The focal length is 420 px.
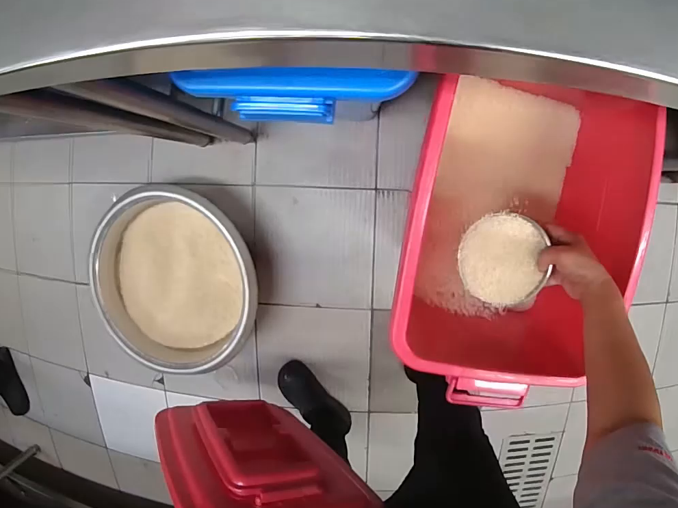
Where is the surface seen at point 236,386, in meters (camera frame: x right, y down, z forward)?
(-0.302, 0.389, 1.161)

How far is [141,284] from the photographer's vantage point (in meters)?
1.039

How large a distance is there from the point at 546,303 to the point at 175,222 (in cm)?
89.0

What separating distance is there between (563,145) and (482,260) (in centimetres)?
33.5

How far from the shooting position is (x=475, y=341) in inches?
27.62

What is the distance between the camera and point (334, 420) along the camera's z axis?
3.475 ft

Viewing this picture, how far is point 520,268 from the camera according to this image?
50.6 cm

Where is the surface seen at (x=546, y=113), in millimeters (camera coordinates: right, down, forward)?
(368, -246, 651)

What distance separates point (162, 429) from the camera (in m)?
0.754

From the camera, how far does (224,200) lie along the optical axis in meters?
1.065

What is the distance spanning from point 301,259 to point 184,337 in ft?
1.314

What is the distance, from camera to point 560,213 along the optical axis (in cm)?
69.4

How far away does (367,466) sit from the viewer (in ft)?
3.762

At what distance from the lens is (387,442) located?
1141mm

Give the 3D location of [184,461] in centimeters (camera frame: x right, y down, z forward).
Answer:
(-27.5, 36.6, 63.5)

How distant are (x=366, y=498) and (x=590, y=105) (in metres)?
0.752
